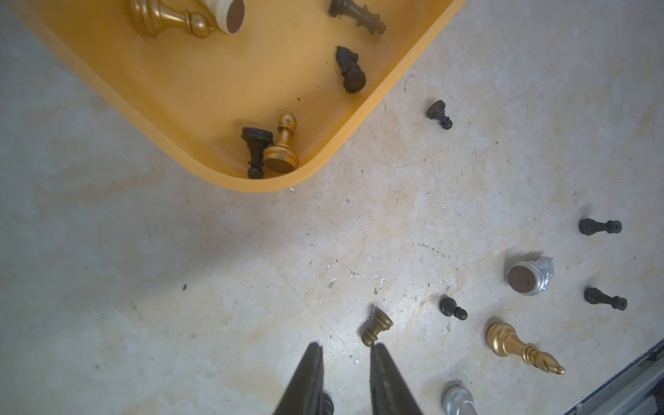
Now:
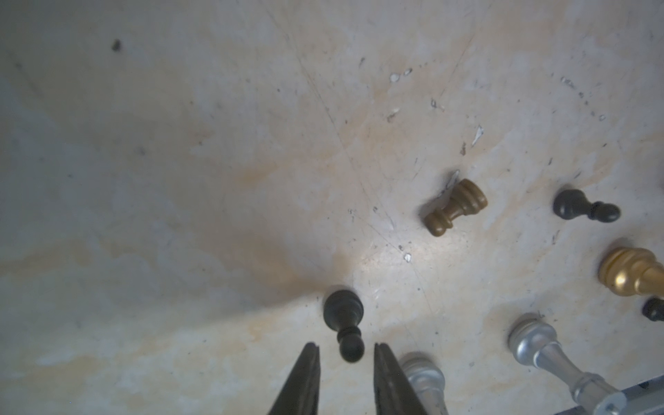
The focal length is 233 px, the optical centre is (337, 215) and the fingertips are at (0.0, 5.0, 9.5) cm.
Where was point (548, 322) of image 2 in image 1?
[465, 385]
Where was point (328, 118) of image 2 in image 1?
[296, 294]
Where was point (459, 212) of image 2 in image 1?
[378, 330]
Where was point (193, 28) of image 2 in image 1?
[223, 269]
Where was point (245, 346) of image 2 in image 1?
out of view
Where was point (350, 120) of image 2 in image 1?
[308, 292]
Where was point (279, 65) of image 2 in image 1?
[267, 275]
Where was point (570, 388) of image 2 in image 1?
out of view
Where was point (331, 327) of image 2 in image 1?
out of view
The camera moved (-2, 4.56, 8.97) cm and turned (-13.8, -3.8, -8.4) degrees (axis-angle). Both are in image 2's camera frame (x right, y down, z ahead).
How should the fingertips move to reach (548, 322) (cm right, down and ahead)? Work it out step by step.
Same point in image 1: (465, 385)
Lens distortion: small
Corrected for the turn = (465, 385) rotated by (13.8, 3.8, 8.4) degrees = (446, 330)
Disparity in x = 446 − 548 = -102 px
Pixels from centre = 446 − 337 = 109 px
Depth = (focal length × move right − pixels from centre × move ahead) ÷ disparity = (233 × (-2) − 109 × 8.97) ÷ (-102) = (-466 − 977.73) ÷ (-102) = -1443.73 ÷ (-102) = 14.2 cm
Right of the camera ≈ 12.9 cm
Down from the camera ≈ 6.1 cm
Offset = (right, down, depth) − fingertips = (12.9, 6.1, 14.2) − (0.0, 5.0, 9.5) = (12.9, 1.1, 4.7) cm
If I closed now, would that point be between the fingertips? no
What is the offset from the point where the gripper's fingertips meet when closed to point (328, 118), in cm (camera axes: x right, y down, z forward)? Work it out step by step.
Same point in image 1: (296, 294)
Lens distortion: small, but non-square pixels can throw off triangulation
Estimated depth ≈ 9.6 cm
Right of the camera ≈ -0.4 cm
Down from the camera ≈ -3.8 cm
Offset = (right, down, depth) − fingertips = (-0.4, -3.8, 9.6) − (0.0, 5.0, 9.5) = (-0.4, -8.8, 0.1) cm
If I closed now, would that point be between the fingertips? no
